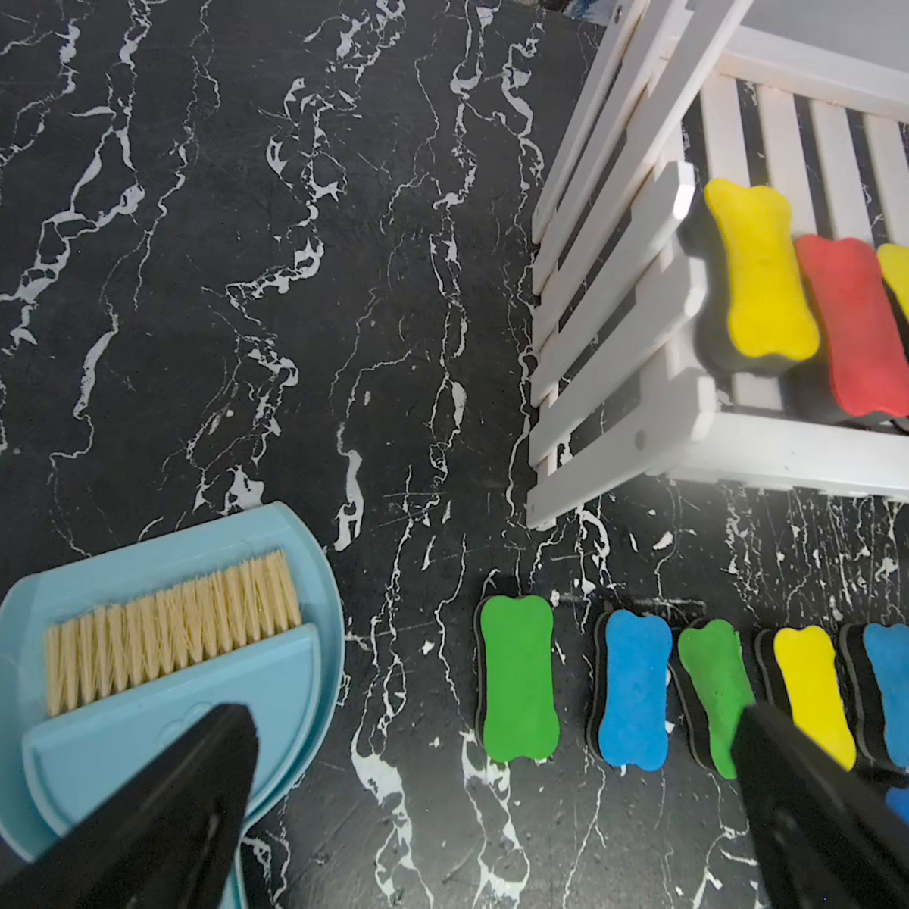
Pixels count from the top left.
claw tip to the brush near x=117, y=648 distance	8.8 in
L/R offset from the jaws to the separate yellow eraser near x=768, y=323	Right: 3.8 in
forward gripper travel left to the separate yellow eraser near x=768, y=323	4.6 in
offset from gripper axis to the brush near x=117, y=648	Left: 6.8 in, down: 3.7 in
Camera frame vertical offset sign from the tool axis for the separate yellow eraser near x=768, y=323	Up
